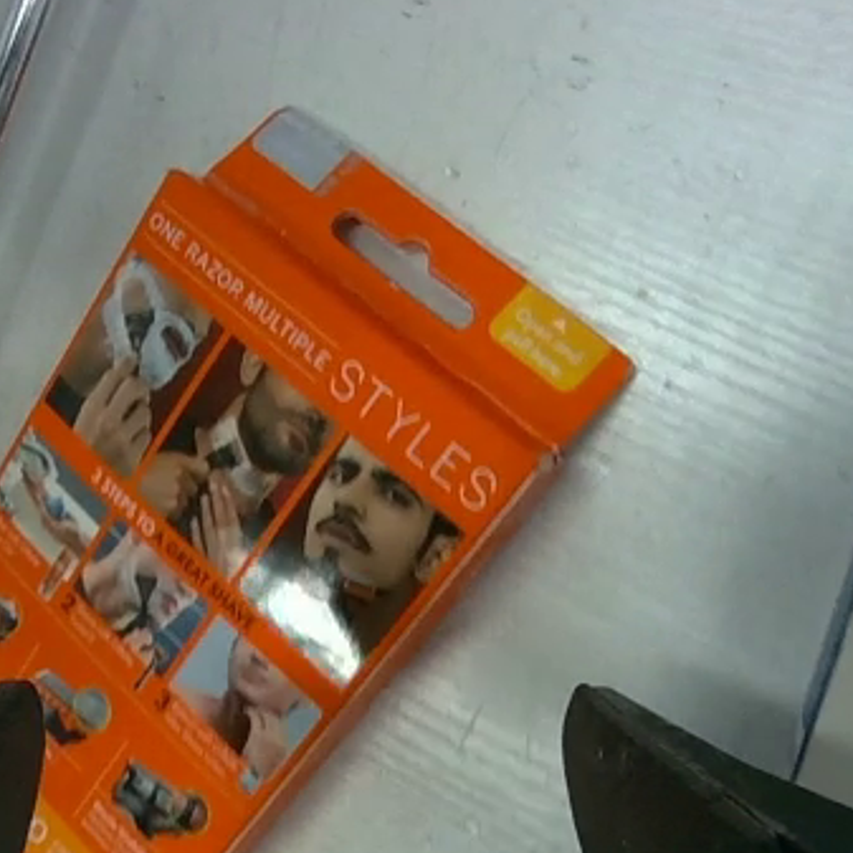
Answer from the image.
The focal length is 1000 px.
how far is the orange cardboard razor box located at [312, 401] in front of gripper along the direction its pointing
Answer: Roughly 5.9 centimeters
Which side of the fingers is the orange cardboard razor box on, and how far over?
Answer: 0.5 centimeters right
